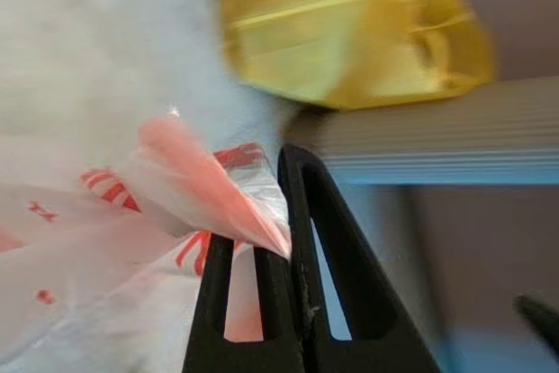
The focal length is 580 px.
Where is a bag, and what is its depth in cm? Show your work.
Pixel: (354, 31)
Edges: (226, 47), (472, 12)
Size in the image = √((472 − 226)² + (47 − 12)²) = 248 px
Actual size ≈ 38.3 cm
Depth = focal length × actual size / size in the image = 580 × 38.3 / 248 = 89.6 cm
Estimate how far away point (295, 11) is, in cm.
88.0
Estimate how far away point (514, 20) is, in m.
1.01
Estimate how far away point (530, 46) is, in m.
1.00
